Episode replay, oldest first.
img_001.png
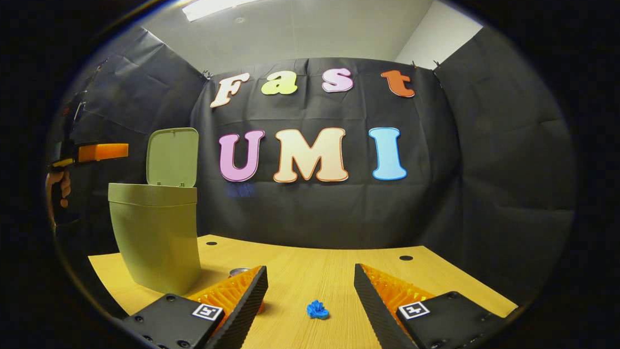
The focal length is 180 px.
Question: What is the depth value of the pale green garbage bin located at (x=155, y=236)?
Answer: 0.235 m.

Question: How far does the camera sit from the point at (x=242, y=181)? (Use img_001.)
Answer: 0.893 m.

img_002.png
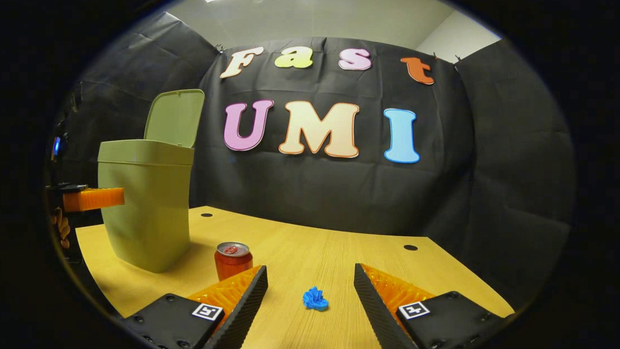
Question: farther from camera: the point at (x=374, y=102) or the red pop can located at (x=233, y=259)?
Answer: The point at (x=374, y=102).

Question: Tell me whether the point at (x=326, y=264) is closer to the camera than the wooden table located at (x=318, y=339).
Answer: No.

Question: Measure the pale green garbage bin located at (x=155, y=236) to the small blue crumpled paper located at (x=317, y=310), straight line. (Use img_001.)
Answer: 0.360 m.

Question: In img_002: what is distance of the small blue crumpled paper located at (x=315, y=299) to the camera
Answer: 0.234 m.

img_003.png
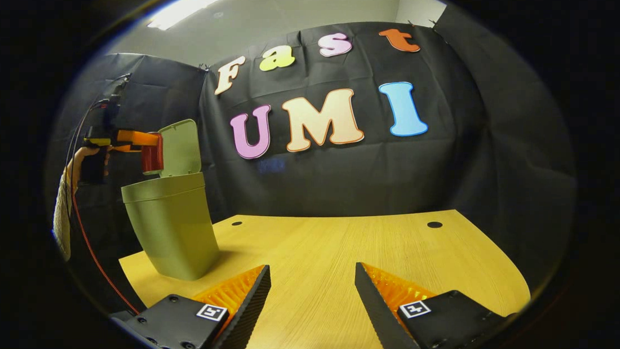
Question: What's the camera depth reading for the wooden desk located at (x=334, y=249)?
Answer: 0.440 m.

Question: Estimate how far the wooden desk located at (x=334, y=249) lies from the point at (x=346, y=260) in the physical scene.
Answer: 0.071 m.

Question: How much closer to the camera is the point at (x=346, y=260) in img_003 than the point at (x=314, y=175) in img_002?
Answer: 0.396 m.

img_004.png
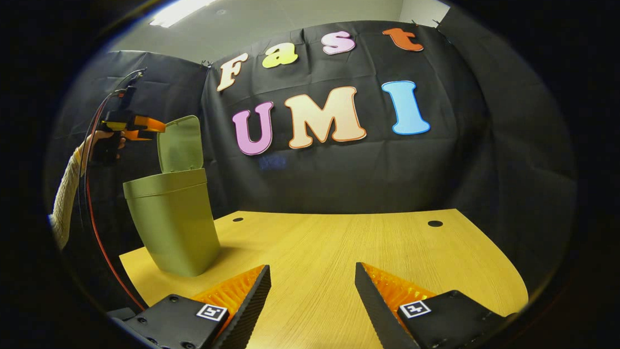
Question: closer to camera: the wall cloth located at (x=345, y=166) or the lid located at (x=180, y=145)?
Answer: The lid.

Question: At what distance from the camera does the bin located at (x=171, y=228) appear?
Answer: 0.297 m.

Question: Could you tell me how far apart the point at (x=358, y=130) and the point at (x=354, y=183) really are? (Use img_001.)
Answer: 0.296 m.

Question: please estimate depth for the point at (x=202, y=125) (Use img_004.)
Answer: 1.177 m.

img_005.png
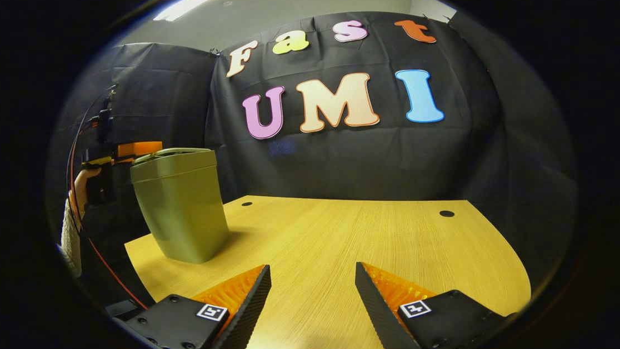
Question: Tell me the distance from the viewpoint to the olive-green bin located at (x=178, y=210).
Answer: 0.309 m.

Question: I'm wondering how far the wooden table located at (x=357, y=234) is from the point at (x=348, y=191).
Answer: 0.364 m.

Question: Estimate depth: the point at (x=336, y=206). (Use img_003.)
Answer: 0.782 m.

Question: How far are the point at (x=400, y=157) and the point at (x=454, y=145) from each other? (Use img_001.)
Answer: 0.376 m.

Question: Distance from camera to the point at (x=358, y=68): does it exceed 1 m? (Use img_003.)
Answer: No.

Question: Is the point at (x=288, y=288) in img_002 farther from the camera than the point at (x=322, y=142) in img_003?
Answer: No.

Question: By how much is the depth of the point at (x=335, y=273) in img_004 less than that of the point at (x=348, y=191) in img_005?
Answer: 0.465 m.

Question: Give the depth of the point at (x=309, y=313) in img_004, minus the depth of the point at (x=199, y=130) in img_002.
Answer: -0.757 m.

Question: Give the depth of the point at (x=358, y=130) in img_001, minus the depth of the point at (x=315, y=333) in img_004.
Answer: 0.696 m.

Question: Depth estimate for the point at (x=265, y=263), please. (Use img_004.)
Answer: 0.384 m.

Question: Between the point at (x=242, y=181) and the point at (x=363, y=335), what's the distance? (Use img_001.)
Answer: 0.882 m.

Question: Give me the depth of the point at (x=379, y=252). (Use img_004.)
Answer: 0.378 m.

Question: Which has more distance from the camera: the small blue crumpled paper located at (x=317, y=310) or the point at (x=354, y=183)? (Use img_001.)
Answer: The point at (x=354, y=183).

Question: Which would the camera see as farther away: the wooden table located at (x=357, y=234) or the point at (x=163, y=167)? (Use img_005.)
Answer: The wooden table located at (x=357, y=234).

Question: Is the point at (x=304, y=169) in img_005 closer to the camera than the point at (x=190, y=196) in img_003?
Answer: No.

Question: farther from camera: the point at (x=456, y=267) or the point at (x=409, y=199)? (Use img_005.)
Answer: The point at (x=409, y=199).

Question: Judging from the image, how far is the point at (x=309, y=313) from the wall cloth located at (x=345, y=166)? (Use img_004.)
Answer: 0.635 m.

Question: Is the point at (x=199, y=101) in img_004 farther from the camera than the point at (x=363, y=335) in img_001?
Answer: Yes.

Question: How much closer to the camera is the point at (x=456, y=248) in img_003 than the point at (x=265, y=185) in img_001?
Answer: 0.542 m.

